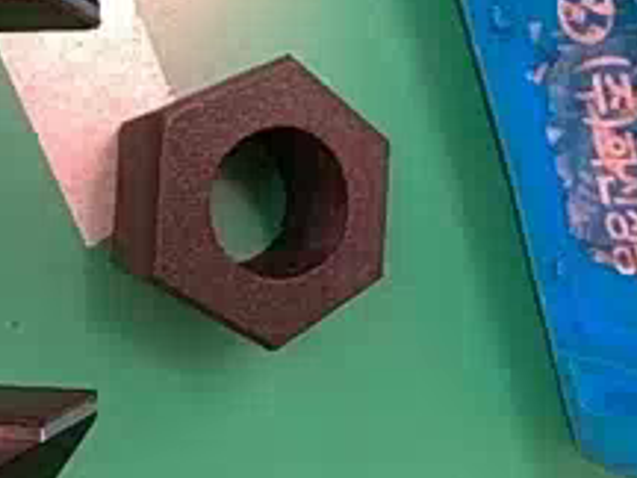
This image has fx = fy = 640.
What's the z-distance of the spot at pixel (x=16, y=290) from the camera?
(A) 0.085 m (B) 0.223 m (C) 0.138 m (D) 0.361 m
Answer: (B) 0.223 m
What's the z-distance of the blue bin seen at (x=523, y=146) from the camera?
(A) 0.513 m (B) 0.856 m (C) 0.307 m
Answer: (C) 0.307 m
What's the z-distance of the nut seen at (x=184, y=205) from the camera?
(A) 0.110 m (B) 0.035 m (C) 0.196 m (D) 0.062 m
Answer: (C) 0.196 m
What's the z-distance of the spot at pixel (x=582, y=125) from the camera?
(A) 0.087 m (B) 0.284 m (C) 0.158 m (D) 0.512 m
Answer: (B) 0.284 m
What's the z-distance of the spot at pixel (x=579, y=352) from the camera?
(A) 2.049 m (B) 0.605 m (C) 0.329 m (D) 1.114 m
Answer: (C) 0.329 m
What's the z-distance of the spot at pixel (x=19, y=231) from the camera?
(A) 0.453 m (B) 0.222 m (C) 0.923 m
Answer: (B) 0.222 m
